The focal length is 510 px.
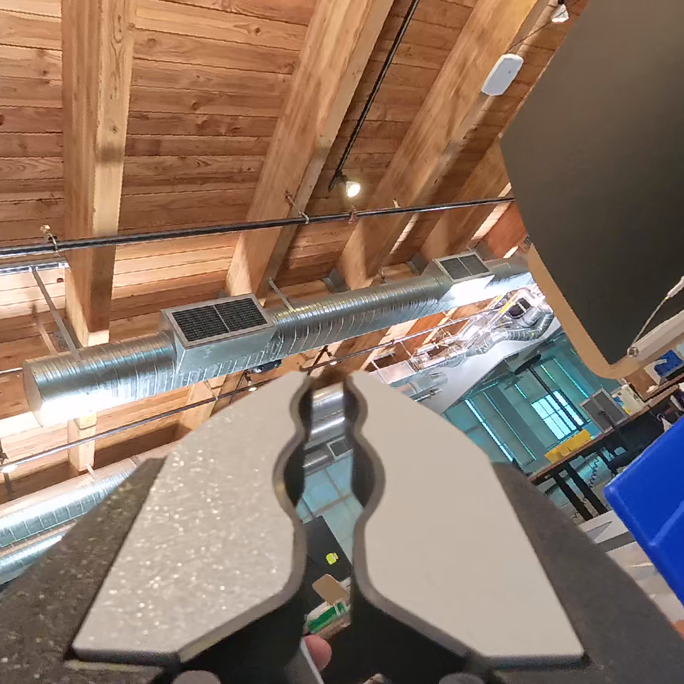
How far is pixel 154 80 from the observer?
107.81 inches

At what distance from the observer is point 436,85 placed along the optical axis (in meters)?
3.940

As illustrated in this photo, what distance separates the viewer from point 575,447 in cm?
463.5

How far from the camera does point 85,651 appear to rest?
57 mm

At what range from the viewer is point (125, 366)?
119.70 inches

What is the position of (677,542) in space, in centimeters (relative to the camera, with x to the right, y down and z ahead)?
(13.0, 8.1, 19.4)

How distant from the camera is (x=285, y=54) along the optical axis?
308.0cm

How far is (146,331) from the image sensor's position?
4.056 metres

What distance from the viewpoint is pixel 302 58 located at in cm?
312.0

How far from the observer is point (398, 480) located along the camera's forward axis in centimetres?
8.8
